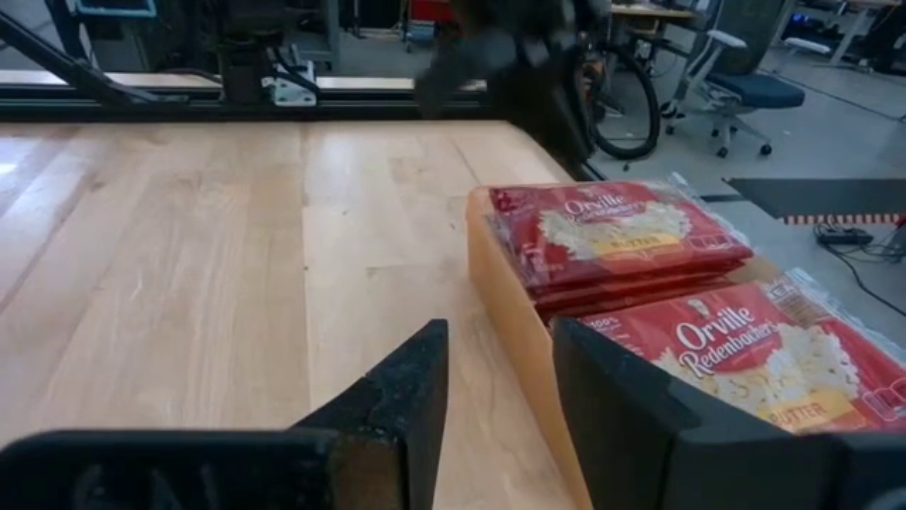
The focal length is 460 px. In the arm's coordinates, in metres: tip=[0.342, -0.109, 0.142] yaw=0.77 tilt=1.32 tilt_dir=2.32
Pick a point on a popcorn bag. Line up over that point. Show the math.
Popcorn bag: at (753, 340)
Going straight down, the gripper lands: below the image
Gap right in the image ~ 0.160 m
Gap up in the image ~ 0.097 m
Image right, in the arm's axes = (cos(yaw), sin(yaw)) = (cos(0.77), sin(0.77)) = (0.718, 0.696)
Image up, in the arm's axes = (-sin(yaw), cos(yaw)) = (-0.696, 0.718)
Move = gap right * image right + gap up * image up = 0.160 * (0.718, 0.696) + 0.097 * (-0.696, 0.718) = (0.047, 0.181) m
Goal = tip + move = (0.342, -0.109) + (0.047, 0.181) = (0.389, 0.072) m
Length of the move = sqrt(0.047**2 + 0.181**2) = 0.187 m
Lined up to begin with (within 0.02 m)? 0.187 >= 0.02, so no
